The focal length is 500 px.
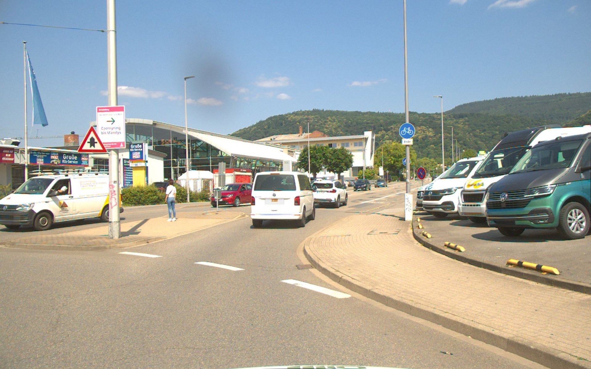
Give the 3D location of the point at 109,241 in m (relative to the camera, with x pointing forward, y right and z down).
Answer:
(14.31, -5.49, 1.64)

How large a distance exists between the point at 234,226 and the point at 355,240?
281 inches

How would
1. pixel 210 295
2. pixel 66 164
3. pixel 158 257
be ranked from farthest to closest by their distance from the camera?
pixel 66 164
pixel 158 257
pixel 210 295

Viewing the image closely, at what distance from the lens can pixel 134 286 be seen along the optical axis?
7.92 metres

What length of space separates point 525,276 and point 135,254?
28.6 feet

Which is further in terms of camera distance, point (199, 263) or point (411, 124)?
point (411, 124)

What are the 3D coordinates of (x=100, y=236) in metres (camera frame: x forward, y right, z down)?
(16.58, -6.66, 1.74)

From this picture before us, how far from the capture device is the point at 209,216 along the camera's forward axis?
72.7ft

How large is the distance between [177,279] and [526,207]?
662 cm

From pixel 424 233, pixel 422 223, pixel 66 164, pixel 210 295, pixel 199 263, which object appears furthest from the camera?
pixel 66 164

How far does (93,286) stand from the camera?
314 inches

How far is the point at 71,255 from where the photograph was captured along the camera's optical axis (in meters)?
12.4

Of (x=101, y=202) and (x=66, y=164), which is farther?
(x=66, y=164)

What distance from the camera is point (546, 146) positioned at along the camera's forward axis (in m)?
10.8

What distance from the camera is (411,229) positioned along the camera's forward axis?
1501 centimetres

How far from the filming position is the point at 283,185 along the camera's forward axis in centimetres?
1731

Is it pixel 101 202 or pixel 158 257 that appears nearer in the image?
pixel 158 257

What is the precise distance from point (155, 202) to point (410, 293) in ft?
97.0

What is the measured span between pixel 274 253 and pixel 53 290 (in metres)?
5.24

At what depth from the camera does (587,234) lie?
9339mm

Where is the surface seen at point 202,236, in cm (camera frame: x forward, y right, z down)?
(1599, -315, 169)

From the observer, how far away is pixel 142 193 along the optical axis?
3242 centimetres

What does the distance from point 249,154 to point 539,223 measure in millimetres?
61351
